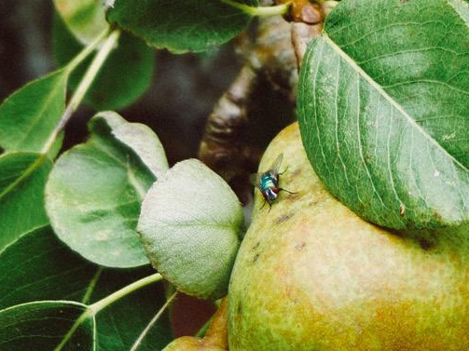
Teleop here, how wide is the small round leaf seen at (192, 229) so I can set the jaws?
A. 1.3 cm
B. 2.4 cm
B. 2.4 cm
how far away is the small round leaf seen at (192, 229) from the camera in this shot
A. 22.5 cm
B. 14.7 cm
C. 34.6 cm
D. 9.5 cm
C. 34.6 cm
